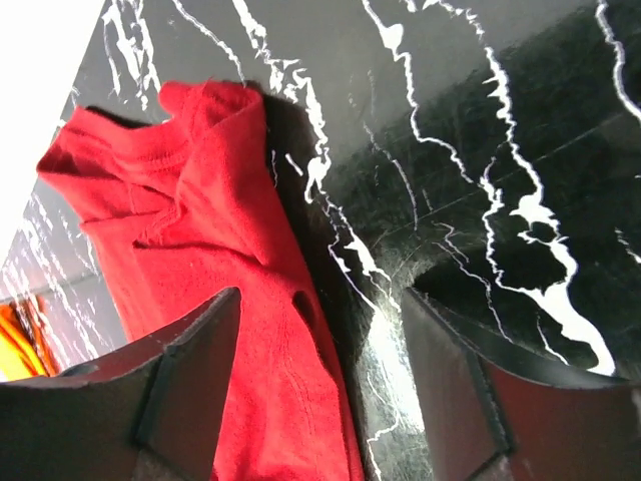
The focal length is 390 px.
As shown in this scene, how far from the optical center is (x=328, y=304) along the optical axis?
18.2 centimetres

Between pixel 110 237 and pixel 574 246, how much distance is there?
272mm

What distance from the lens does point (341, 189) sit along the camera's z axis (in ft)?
0.510

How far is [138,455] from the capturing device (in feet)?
0.225

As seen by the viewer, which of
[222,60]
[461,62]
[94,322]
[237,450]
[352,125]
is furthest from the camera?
[94,322]

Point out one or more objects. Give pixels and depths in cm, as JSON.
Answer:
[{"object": "rumpled red cloth", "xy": [201, 230], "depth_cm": 20.3}]

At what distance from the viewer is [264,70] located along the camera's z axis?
15.9 centimetres

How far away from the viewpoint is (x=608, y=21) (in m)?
0.092

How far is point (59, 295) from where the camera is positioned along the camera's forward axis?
0.453 meters

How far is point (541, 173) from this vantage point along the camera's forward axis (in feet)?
0.363

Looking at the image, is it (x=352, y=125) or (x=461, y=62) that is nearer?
(x=461, y=62)

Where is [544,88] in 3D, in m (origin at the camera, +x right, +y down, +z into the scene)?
(0.059, -0.042, 0.104)

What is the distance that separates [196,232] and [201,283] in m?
0.029

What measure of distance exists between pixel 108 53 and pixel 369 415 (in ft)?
0.807

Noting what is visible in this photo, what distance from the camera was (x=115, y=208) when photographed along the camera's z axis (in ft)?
0.868

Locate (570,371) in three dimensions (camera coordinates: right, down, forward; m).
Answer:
(0.045, 0.023, 0.072)

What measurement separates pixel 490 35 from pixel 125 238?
0.242 m

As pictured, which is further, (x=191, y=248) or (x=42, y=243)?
(x=42, y=243)
